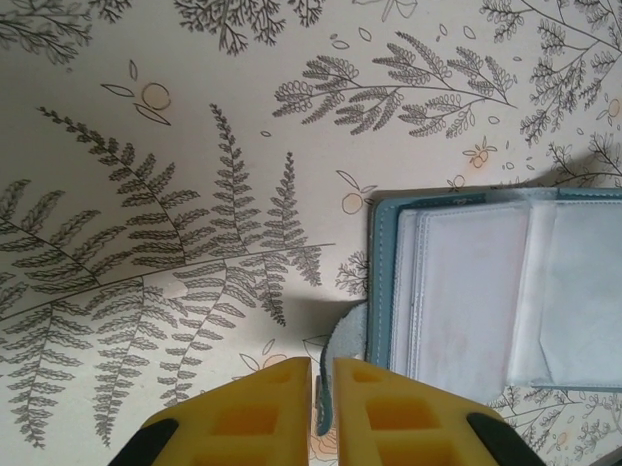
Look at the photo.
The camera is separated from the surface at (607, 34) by 183 mm.
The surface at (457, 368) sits 173 mm from the camera.
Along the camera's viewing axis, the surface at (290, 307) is 142 mm out.
